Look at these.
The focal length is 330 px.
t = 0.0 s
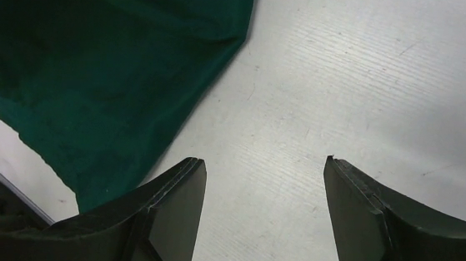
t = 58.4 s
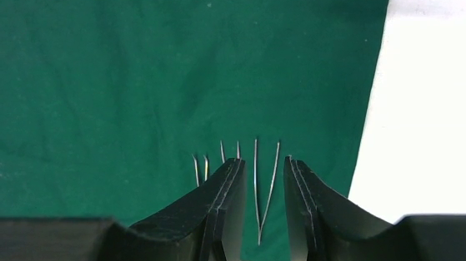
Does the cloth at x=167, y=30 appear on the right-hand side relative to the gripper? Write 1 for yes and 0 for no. 0
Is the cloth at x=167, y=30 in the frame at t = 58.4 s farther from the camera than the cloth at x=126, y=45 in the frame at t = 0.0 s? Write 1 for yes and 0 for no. 0
